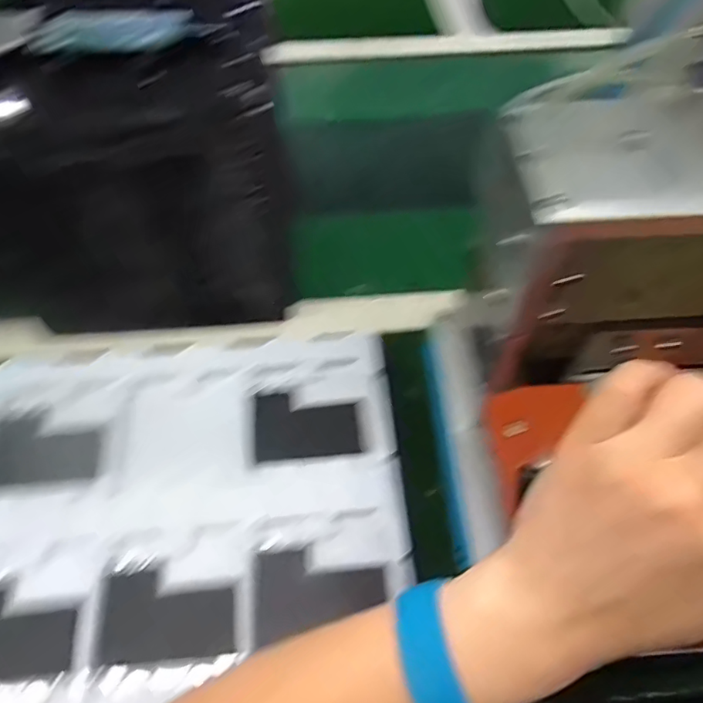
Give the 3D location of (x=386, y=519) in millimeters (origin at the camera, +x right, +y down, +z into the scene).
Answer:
(25, 118, 388)

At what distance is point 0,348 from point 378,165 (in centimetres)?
39.0

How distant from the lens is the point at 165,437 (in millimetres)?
427

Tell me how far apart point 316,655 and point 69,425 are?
284mm

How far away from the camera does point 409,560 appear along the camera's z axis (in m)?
0.38

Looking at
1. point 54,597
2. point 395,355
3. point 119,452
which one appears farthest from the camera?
point 395,355

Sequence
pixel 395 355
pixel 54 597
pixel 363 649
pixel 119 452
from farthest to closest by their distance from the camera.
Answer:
pixel 395 355 → pixel 119 452 → pixel 54 597 → pixel 363 649

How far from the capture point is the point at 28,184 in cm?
38.4

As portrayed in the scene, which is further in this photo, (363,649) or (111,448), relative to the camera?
(111,448)

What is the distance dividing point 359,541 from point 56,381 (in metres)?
0.27

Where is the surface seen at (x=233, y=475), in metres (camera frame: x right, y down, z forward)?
(-0.088, 0.093, 0.414)

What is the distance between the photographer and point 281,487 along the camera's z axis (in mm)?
409

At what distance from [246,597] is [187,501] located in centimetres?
8.3

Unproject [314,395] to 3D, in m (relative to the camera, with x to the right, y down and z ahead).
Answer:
(-0.030, 0.036, 0.449)

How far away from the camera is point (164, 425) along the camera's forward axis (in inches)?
17.00

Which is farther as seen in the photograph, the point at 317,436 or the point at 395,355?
the point at 395,355

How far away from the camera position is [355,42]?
66.7 centimetres

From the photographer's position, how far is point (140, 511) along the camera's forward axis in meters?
0.40

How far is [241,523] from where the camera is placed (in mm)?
392

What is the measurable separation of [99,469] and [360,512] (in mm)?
196

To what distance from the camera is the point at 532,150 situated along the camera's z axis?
0.823 ft

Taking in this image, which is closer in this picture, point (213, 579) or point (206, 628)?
point (213, 579)

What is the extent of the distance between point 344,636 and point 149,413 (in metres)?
0.26
